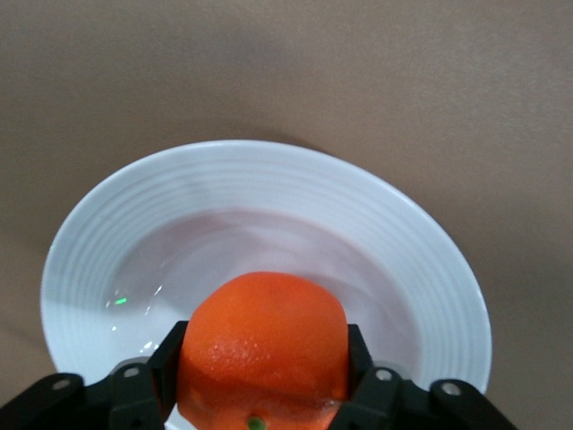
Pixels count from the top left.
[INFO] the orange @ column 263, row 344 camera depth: 12.3 cm
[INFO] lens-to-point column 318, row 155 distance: 12.8 cm
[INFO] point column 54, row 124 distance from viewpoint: 16.9 cm
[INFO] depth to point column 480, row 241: 16.5 cm
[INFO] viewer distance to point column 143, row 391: 10.2 cm
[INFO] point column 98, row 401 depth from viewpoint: 10.4 cm
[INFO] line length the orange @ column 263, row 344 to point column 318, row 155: 7.1 cm
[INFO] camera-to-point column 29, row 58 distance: 15.9 cm
